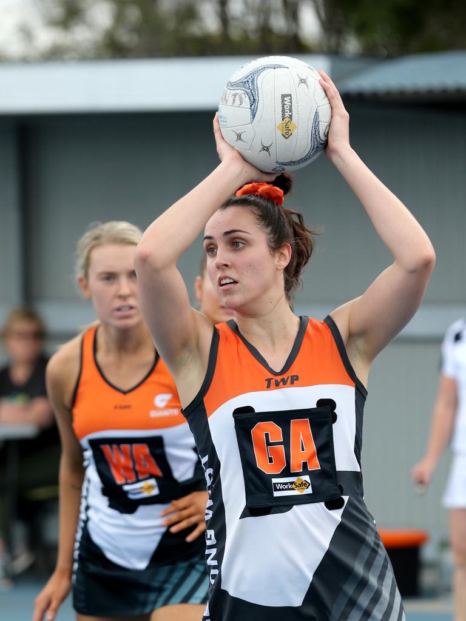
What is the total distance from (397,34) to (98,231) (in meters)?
37.7

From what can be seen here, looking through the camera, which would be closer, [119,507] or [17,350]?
[119,507]

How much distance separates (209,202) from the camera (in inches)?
195

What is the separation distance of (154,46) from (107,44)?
115 inches

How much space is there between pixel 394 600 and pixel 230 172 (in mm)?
1224

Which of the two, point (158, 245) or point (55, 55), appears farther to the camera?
point (55, 55)

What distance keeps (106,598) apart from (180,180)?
362 inches

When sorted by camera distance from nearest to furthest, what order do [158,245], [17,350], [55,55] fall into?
[158,245] < [17,350] < [55,55]

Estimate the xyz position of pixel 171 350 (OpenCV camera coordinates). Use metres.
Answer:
(-0.16, 0.11, 5.09)

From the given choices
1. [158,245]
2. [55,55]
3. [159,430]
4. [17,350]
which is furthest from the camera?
[55,55]

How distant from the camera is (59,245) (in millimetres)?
16250

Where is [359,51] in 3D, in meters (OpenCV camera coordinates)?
(2.91, -5.97, 44.16)

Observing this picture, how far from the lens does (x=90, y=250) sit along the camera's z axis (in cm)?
740

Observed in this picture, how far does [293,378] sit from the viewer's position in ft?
16.5

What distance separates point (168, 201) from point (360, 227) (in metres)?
1.68

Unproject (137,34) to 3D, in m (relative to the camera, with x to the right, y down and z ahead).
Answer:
(-2.62, -7.57, 52.53)

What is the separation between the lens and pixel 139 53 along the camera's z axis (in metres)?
50.6

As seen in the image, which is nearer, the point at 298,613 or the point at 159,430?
the point at 298,613

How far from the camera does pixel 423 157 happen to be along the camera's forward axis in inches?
590

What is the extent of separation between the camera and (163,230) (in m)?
4.88

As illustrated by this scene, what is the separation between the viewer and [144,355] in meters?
7.07

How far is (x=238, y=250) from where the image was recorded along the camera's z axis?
204 inches

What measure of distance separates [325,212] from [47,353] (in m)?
2.59
